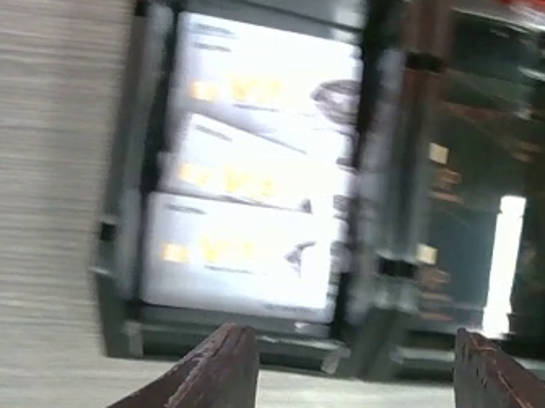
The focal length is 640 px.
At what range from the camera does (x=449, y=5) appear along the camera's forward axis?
0.907 ft

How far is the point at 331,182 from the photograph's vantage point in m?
0.319

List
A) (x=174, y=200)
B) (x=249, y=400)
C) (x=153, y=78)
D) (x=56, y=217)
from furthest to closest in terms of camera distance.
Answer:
(x=56, y=217), (x=174, y=200), (x=153, y=78), (x=249, y=400)

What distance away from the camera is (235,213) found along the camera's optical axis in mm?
314

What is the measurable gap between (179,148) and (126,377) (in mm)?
118

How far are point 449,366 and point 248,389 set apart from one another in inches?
7.39

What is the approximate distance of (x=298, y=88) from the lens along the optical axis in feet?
1.076

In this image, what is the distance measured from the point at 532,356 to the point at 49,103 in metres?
0.275

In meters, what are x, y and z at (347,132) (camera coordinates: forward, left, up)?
(0.327, -0.038, 0.036)

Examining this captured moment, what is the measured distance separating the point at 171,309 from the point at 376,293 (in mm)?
102

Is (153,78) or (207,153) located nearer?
(153,78)

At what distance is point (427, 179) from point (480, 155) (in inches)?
3.32

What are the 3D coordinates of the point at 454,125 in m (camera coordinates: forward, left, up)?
(0.335, -0.097, 0.042)

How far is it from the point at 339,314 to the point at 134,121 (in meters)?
0.132

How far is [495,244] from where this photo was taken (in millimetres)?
334

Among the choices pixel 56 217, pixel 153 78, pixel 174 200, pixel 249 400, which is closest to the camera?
pixel 249 400

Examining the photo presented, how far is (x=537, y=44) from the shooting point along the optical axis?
293 mm

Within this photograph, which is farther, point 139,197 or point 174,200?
point 174,200

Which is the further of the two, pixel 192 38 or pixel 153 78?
pixel 192 38

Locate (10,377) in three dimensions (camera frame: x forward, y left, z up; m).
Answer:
(0.325, 0.127, -0.085)

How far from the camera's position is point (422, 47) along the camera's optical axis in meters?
0.274

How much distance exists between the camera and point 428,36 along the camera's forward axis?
27.4 centimetres

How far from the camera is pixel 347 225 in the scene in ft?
1.042
